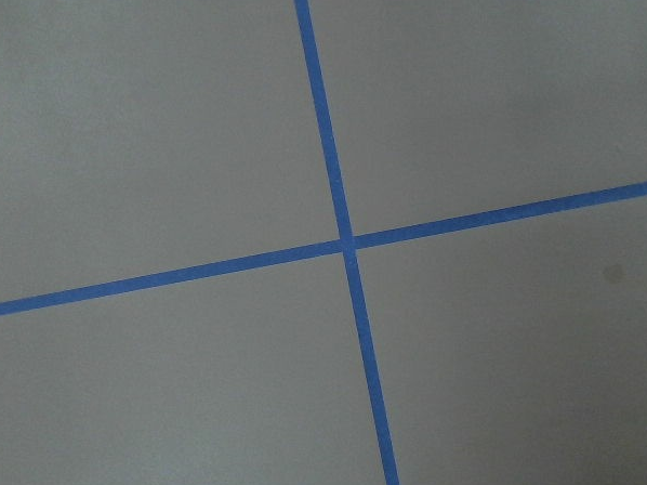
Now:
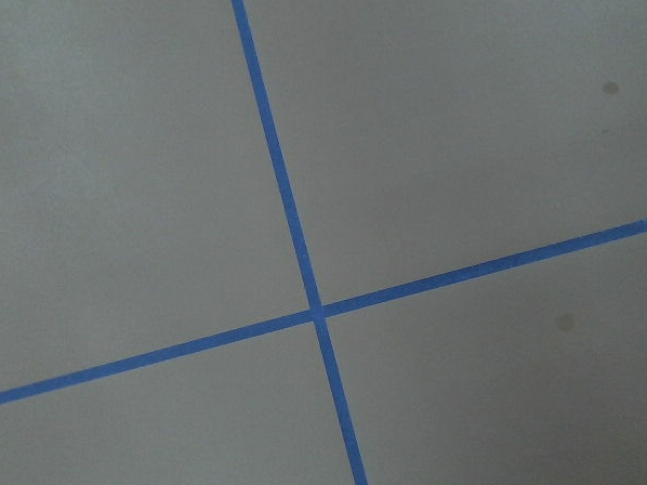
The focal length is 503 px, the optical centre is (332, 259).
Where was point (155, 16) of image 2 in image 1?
out of view
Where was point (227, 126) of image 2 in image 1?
out of view
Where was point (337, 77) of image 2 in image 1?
out of view
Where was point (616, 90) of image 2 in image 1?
out of view
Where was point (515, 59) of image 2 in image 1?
out of view
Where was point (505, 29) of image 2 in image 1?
out of view
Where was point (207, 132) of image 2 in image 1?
out of view
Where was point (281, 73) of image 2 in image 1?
out of view
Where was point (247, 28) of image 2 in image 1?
out of view
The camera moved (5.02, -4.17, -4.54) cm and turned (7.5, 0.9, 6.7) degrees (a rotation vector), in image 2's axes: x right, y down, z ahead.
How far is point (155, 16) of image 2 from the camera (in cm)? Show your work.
Match in image 1: out of view, so can't triangulate
Depth ≈ 44.3 cm
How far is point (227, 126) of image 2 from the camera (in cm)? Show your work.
Match in image 1: out of view, so can't triangulate
Depth ≈ 43.2 cm
